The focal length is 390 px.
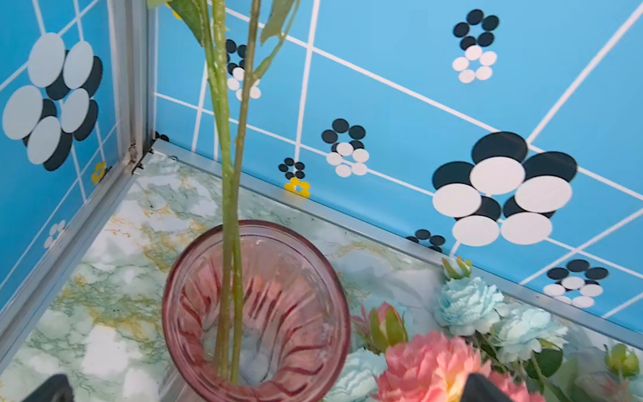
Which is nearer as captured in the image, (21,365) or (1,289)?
(21,365)

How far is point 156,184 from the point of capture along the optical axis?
1.571ft

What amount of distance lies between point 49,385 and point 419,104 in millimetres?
433

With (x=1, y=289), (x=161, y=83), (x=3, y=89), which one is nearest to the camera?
(x=3, y=89)

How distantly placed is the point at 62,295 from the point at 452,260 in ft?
1.504

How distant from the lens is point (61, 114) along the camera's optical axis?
1.175ft

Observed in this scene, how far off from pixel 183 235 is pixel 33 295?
169mm

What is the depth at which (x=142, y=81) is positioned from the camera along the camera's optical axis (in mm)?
455

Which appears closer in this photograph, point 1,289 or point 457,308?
point 1,289

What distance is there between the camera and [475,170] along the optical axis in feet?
1.667

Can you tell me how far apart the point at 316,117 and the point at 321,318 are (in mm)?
300

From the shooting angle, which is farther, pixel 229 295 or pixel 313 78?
pixel 313 78

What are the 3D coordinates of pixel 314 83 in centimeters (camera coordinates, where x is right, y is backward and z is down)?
(-1.0, -45.3, -12.9)

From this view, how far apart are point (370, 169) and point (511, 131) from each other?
15.8 centimetres

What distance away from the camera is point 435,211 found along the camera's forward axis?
0.564 m

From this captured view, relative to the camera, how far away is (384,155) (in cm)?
51.1

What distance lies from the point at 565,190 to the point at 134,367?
503mm

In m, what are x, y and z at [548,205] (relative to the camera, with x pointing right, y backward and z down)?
(0.268, -0.529, 0.003)

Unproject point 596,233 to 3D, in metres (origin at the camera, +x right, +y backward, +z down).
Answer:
(0.328, -0.546, 0.034)

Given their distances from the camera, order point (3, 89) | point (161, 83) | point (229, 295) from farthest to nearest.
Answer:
point (161, 83), point (3, 89), point (229, 295)

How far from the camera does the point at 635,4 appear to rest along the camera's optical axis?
0.364 meters

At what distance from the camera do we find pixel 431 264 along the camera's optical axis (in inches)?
23.11

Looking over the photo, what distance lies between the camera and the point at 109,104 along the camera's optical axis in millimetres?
440
